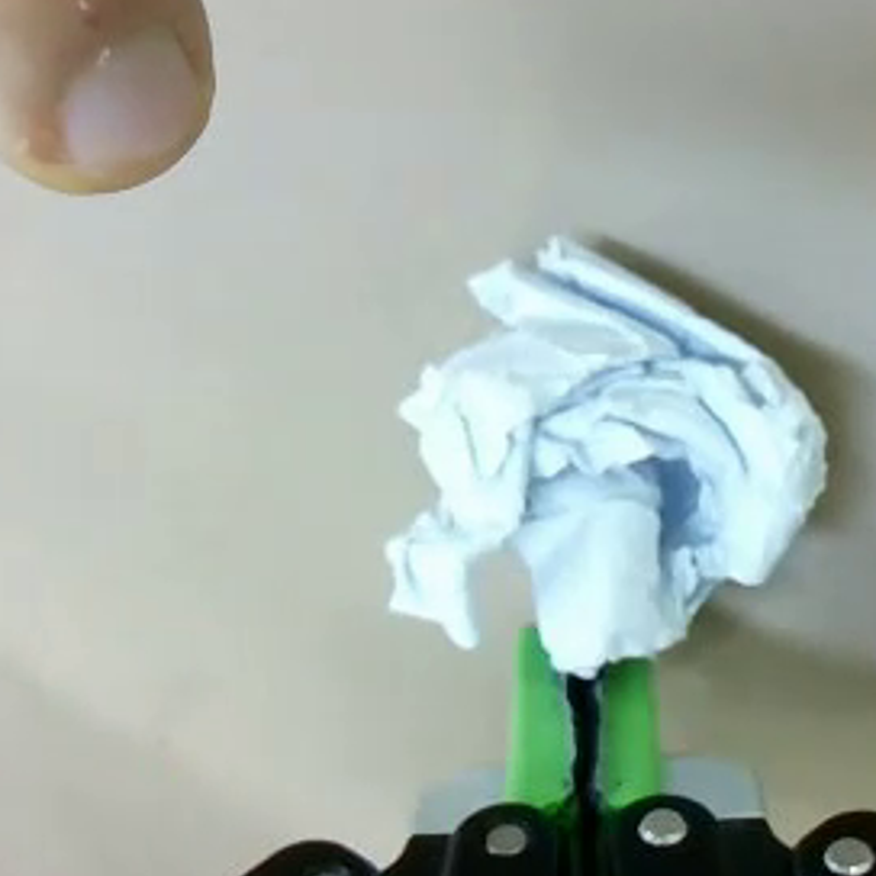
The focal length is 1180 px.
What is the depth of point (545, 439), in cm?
14.4
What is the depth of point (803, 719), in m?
0.160
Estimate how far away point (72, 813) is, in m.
0.221
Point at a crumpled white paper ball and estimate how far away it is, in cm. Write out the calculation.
Position in the image: (607, 449)
Endpoints: (417, 387), (762, 582)
Size in the image = sqrt((762 - 417)^2 + (582 - 387)^2) = 396 px
Real size ≈ 5.0 cm
Depth = focal length * real size / size in the image = 1180 * 5.0 / 396 = 14.9 cm
